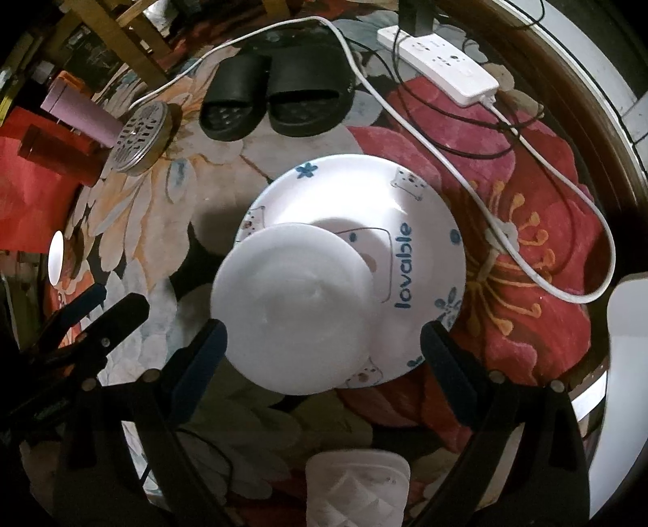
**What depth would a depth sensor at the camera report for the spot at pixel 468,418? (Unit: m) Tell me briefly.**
Close to 0.061 metres.

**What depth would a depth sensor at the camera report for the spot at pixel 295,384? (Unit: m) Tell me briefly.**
Close to 0.146 metres.

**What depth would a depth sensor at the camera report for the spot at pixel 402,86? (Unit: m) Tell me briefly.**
Close to 0.258 metres.

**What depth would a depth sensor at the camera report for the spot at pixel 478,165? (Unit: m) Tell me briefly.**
Close to 0.228 metres.

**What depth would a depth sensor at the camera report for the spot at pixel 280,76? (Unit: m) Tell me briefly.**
Close to 0.237 metres.

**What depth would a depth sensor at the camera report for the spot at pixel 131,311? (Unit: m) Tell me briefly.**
Close to 0.109 metres.

